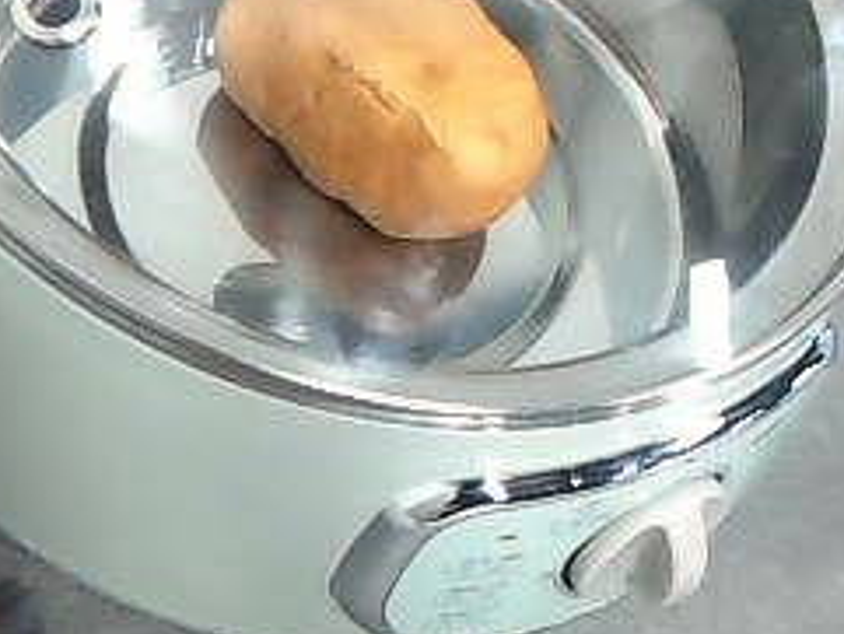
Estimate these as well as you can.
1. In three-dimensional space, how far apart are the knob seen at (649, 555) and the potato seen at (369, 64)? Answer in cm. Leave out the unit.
13.3
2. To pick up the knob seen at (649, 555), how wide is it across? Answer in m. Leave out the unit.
0.033
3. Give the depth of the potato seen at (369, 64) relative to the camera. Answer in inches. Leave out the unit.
15.0
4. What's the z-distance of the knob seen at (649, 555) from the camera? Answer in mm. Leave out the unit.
337
